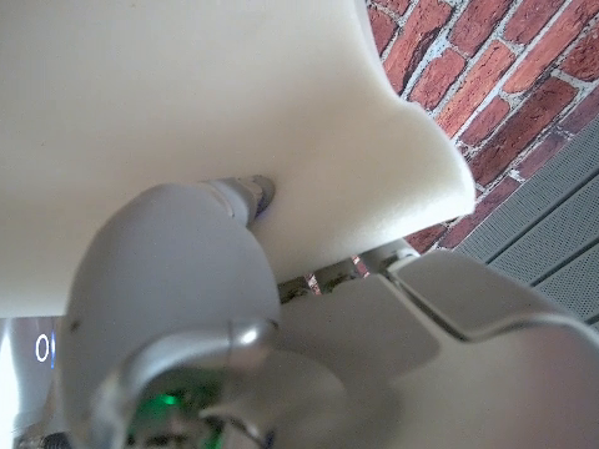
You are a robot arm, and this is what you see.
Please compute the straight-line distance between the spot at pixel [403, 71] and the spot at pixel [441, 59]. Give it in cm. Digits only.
5.7
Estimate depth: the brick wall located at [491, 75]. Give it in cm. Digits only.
52.6
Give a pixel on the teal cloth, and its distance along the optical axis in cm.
teal cloth not visible
